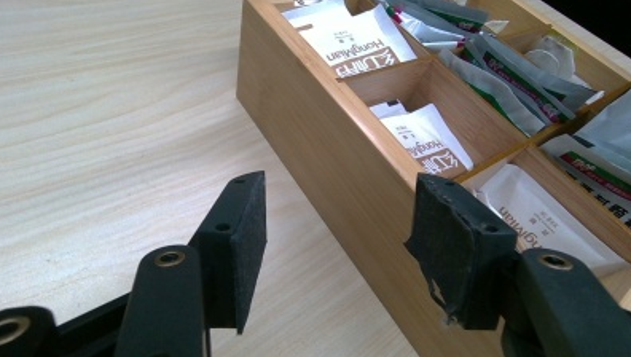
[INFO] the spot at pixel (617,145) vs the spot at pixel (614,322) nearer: the spot at pixel (614,322)
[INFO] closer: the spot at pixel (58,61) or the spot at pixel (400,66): the spot at pixel (400,66)
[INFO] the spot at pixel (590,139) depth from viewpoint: 157 millimetres
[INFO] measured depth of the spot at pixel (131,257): 167 millimetres
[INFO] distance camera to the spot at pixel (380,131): 149 millimetres
